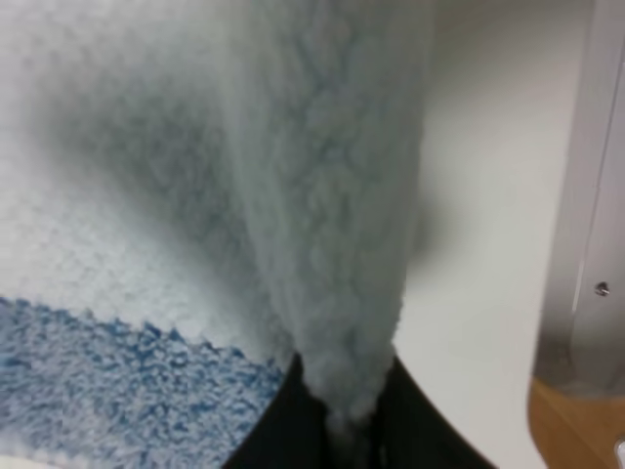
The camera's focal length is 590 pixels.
Depth reading at the spot at (506,298)? Use centimeters.
The picture puts the spot at (506,298) at a depth of 20.7 cm.
camera to the spot at (541,52) distance pls
Use centimeters.
Along the camera's viewing axis, the spot at (541,52) is 18.1 cm out.
Can you tell how far the spot at (554,128) is from the camera? Use centimeters.
From the viewpoint of this photo, the spot at (554,128) is 18.9 cm away.
How far apart are the spot at (603,352) and the spot at (441,390) in real space, point to point? Use centimeters.
The distance from the spot at (603,352) to the spot at (441,390) is 6.0 cm.
